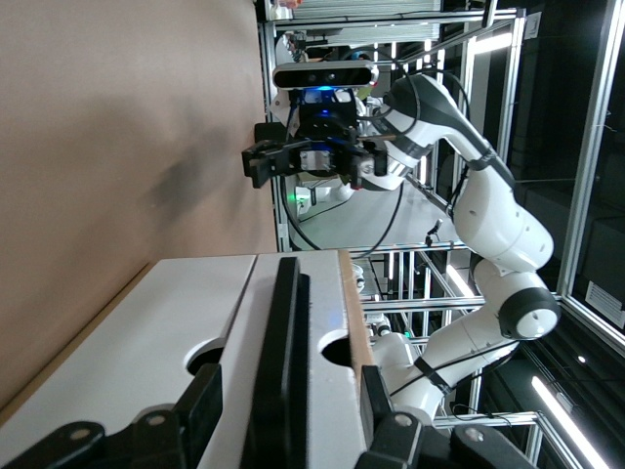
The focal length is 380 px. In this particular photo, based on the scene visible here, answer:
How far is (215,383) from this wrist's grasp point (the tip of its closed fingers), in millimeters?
33

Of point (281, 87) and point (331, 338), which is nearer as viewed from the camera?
point (331, 338)

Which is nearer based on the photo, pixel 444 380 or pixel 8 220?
pixel 8 220

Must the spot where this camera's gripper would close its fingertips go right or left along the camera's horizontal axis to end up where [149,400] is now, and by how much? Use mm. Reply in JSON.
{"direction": "left", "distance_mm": 83}

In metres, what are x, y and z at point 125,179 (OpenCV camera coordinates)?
(-0.179, -0.056, 0.355)

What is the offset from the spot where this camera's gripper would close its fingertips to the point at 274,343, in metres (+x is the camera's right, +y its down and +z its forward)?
(-0.012, -0.006, 0.040)

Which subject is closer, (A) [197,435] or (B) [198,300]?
(A) [197,435]

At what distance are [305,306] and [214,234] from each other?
0.402 m

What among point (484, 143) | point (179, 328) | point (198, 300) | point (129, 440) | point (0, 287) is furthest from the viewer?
point (484, 143)

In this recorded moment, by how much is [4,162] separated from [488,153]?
21.81 inches

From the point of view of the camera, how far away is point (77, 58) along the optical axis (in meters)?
0.291

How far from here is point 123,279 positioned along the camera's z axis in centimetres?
34.4

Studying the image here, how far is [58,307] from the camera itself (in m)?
0.257

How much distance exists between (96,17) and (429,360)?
78.5 centimetres

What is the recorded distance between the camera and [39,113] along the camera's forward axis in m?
0.248

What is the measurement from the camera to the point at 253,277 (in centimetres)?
32.3

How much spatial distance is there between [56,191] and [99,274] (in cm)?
7.8

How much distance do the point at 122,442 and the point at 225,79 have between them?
784 mm

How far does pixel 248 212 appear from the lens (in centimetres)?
98.1

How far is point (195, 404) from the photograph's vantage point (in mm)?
125

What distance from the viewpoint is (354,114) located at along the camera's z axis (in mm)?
463

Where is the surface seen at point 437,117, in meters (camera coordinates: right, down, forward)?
(0.171, -0.170, 0.530)

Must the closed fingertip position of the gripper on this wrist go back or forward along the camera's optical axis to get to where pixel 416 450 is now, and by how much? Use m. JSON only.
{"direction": "back", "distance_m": 0.064}

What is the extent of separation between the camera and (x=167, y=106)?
0.464 metres

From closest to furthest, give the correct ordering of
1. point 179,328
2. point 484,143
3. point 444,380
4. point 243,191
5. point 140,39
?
1. point 179,328
2. point 140,39
3. point 484,143
4. point 444,380
5. point 243,191

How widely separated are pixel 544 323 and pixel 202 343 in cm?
59.0

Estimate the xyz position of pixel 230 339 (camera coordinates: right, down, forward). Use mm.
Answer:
(-54, 65, 244)
